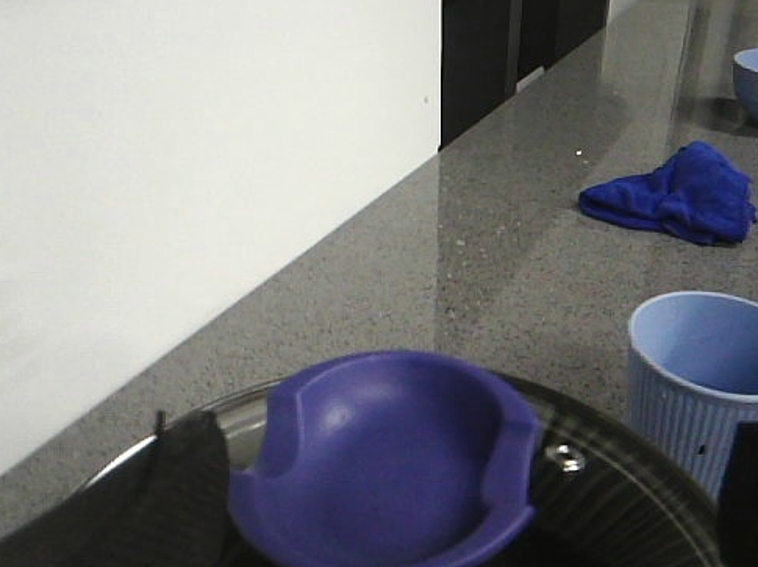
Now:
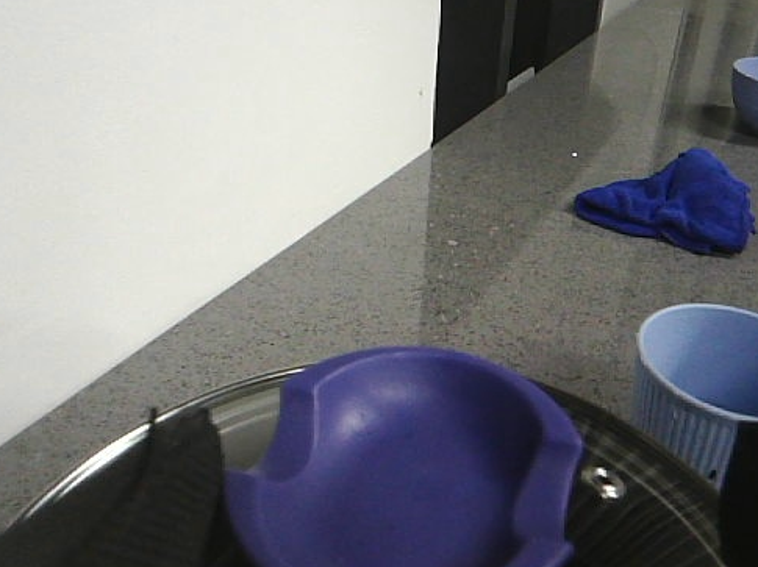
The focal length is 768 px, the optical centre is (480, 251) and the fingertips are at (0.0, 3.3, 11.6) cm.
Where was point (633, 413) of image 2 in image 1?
[628, 396]
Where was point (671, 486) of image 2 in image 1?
[629, 458]
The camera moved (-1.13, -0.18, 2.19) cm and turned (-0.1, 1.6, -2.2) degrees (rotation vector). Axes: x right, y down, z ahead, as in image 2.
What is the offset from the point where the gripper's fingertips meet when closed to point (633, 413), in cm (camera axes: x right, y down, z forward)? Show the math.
Same point in image 1: (628, 396)
Lens distortion: small
Corrected for the turn = (628, 396) rotated by (0.1, -1.6, 2.2) degrees = (600, 399)
Disparity in x = 600 − 633 = -33 px
Pixels from centre = 600 − 480 = 120 px
Depth = (focal length × move right − pixels from centre × move ahead) ÷ disparity = (768 × (-1.13) − 120 × 2.19) ÷ (-33) = (-867.84 − 262.8) ÷ (-33) = -1130.64 ÷ (-33) = 34.3 cm
Right of the camera = (x − centre x) × depth ÷ focal length = (633 − 480) × 34.3 ÷ 768 = 6.8 cm
Down from the camera = (y − centre y) × depth ÷ focal length = (413 − 251) × 34.3 ÷ 768 = 7.2 cm
From the fingertips = (right, down, depth) − fingertips = (6.8, 7.2, 34.3) − (0.0, 3.3, 11.6) = (6.8, 3.9, 22.7) cm
Between the fingers? no
